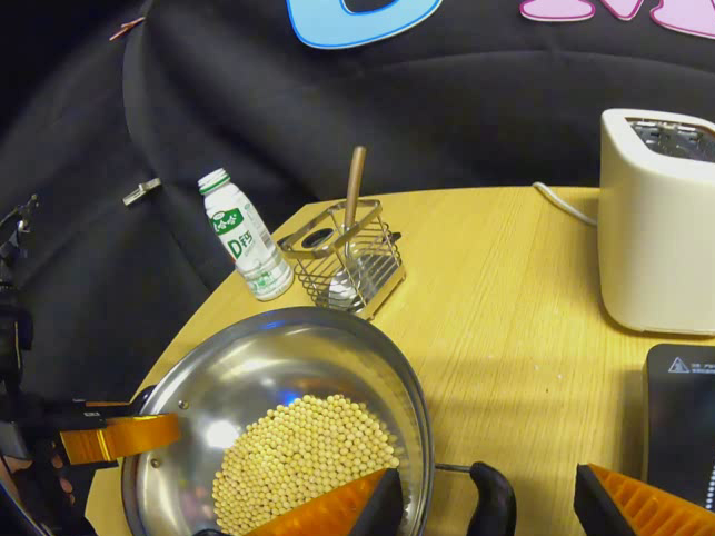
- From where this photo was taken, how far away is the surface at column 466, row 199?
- Roughly 54.7 cm.
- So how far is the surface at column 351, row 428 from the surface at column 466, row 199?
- ~43.5 cm
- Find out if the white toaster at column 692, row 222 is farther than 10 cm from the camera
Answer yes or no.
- yes
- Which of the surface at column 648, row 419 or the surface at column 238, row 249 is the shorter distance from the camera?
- The surface at column 648, row 419.
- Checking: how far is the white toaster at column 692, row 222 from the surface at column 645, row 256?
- It comes to 4.7 cm.
